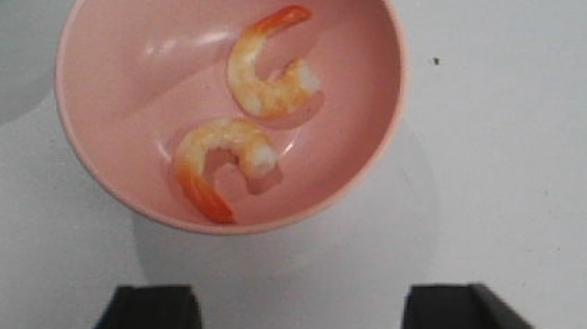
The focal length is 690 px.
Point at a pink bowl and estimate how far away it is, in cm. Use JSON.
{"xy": [154, 26], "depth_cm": 30.6}
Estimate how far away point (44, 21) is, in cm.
33.9
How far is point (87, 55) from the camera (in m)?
0.278
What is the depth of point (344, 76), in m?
0.305
